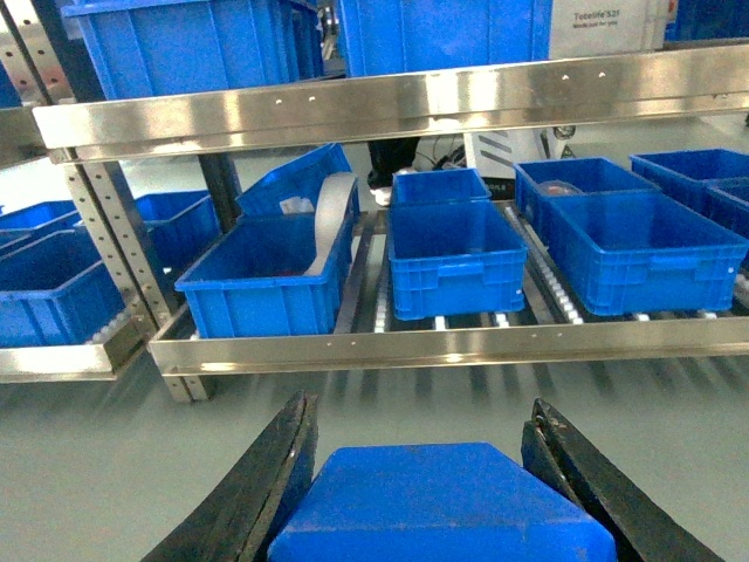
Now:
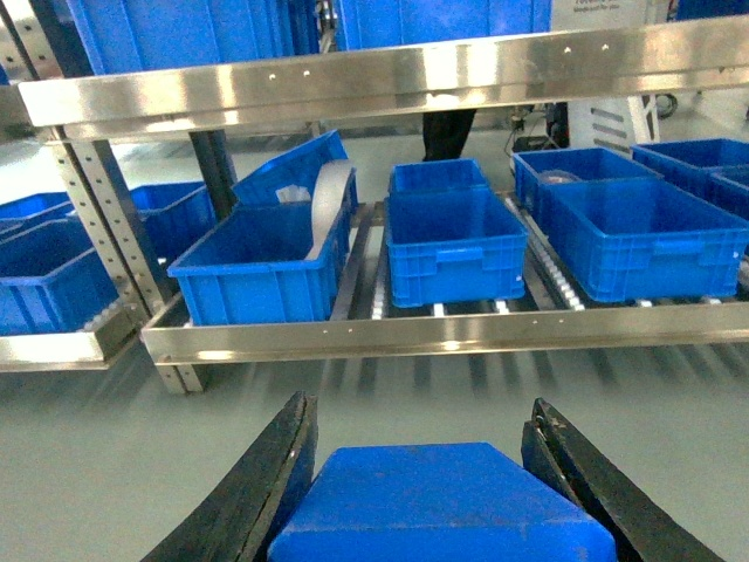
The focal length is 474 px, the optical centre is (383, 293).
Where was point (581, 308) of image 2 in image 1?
[579, 322]
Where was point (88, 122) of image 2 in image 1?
[99, 144]
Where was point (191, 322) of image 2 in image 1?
[197, 335]
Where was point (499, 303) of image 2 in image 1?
[499, 316]
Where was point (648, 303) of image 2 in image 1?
[646, 317]
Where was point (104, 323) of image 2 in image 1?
[112, 335]
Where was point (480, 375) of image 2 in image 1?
[481, 386]
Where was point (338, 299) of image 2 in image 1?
[342, 312]
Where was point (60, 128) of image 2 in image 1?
[72, 149]
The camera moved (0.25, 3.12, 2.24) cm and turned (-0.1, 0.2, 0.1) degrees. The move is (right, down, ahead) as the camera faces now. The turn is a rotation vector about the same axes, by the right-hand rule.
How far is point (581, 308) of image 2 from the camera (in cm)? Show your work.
Same point in image 1: (579, 322)
Lens distortion: small
With the camera's turn undone = (579, 322) rotated by (0.1, -0.2, -0.1) degrees = (577, 321)
Shift in y = 321 - 308 = 13 px
Pixels from centre = 321 - 293 = 28 px
Depth = (focal length * move down - pixels from centre * move ahead) / shift = (474 * 3.12 - 28 * 2.24) / 13 = (1478.88 - 62.72) / 13 = 1416.16 / 13 = 108.9 cm
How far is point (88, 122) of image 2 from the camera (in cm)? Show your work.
Same point in image 1: (99, 144)
Lens distortion: small
With the camera's turn undone = (99, 144) rotated by (0.1, -0.2, -0.1) degrees = (96, 143)
Shift in y = 143 - 122 = 21 px
Pixels from centre = 143 - 293 = -150 px
Depth = (focal length * move down - pixels from centre * move ahead) / shift = (474 * 3.12 - (-150) * 2.24) / 21 = (1478.88 - (-336)) / 21 = 1814.88 / 21 = 86.4 cm
